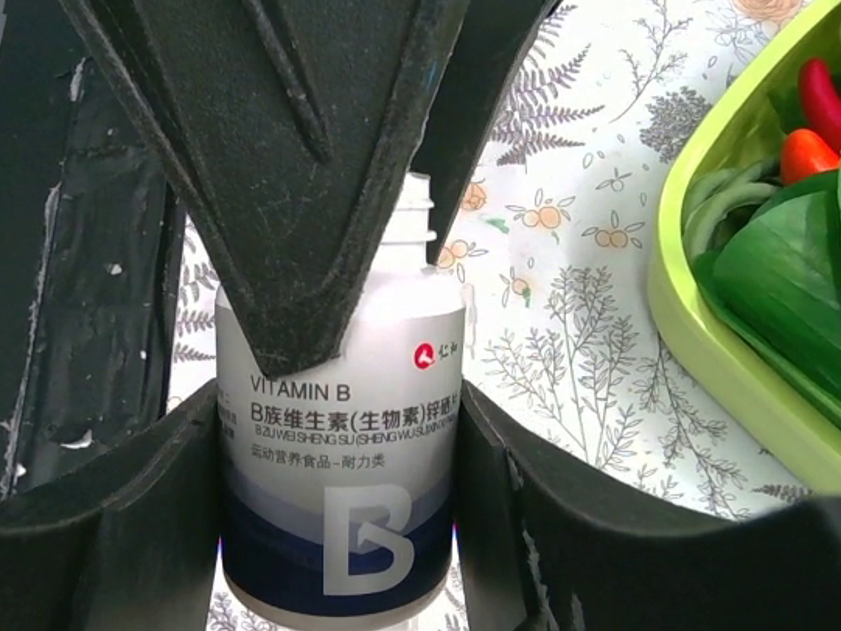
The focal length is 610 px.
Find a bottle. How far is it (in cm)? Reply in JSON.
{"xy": [338, 448], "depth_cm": 10.3}
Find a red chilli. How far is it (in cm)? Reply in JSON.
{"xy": [818, 94], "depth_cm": 25.4}
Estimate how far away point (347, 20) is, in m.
0.080
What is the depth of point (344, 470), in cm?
10.4
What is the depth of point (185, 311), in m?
0.319
